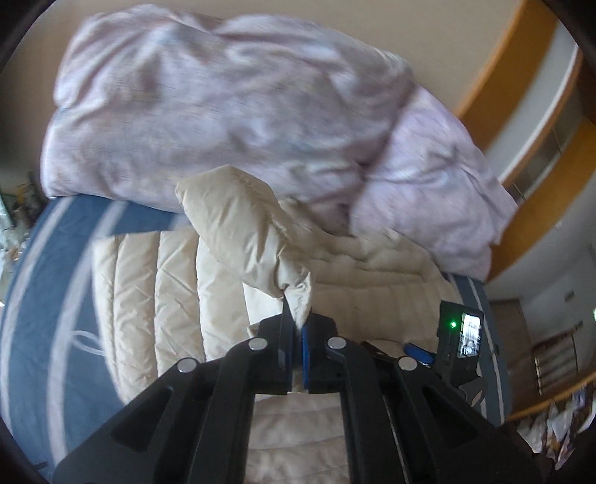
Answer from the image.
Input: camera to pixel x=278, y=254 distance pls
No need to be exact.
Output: I'd estimate 4 in.
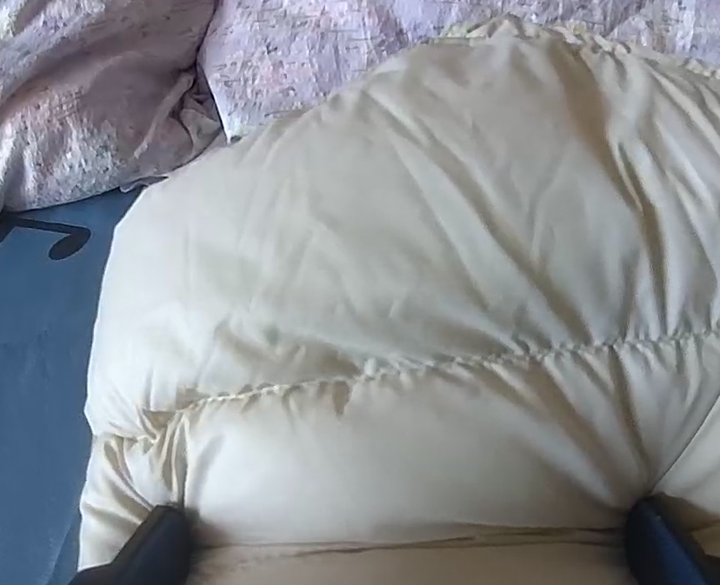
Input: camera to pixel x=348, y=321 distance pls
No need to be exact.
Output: I'd estimate 4 in.
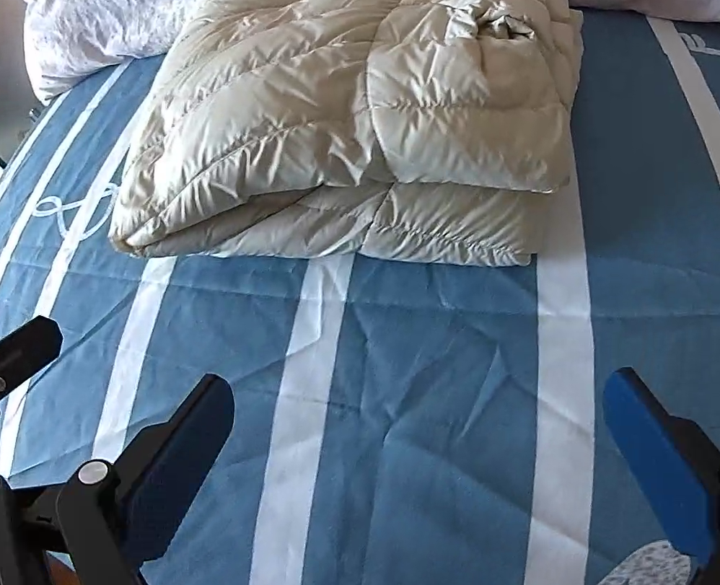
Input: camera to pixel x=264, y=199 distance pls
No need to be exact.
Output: I'd estimate 9 in.
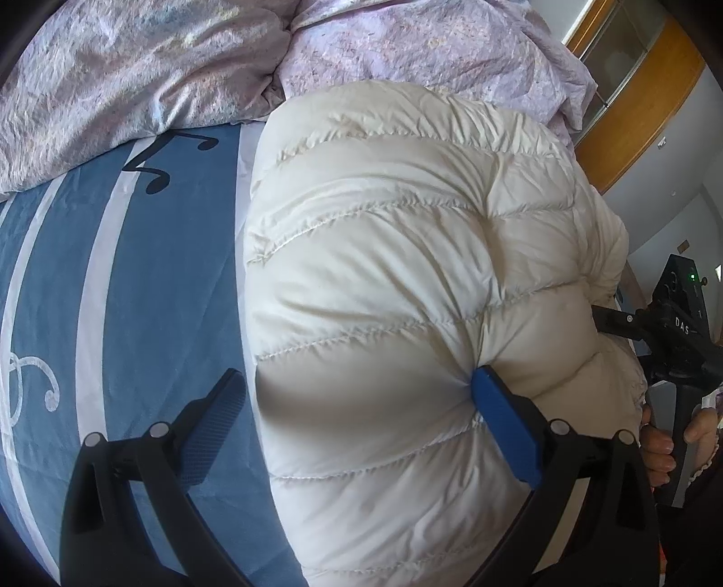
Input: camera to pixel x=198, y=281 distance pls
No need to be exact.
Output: I'd estimate 7 in.
